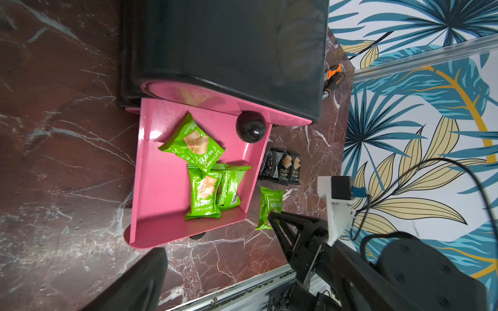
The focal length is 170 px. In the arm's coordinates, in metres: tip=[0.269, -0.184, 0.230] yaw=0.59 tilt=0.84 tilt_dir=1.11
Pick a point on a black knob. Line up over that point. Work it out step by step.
Black knob: at (250, 129)
Going straight down, the gripper lands at: (152, 188)
Error right in the image ≈ 0.056 m
Error up in the image ≈ 0.066 m
Image right, in the arm's axes = (cos(yaw), sin(yaw)) = (cos(0.59), sin(0.59)) = (0.831, 0.556)
Image up, in the arm's axes = (-sin(yaw), cos(yaw)) = (-0.556, 0.831)
Move = error right · image right + error up · image up = 0.056 · (0.831, 0.556) + 0.066 · (-0.556, 0.831) = (0.010, 0.086) m
Target = tip + move = (0.269, -0.184) + (0.010, 0.086) = (0.279, -0.098) m
Length of the move = √(0.010² + 0.086²) = 0.087 m
Lined up already (within 0.02 m)? 0.087 ≥ 0.02, so no
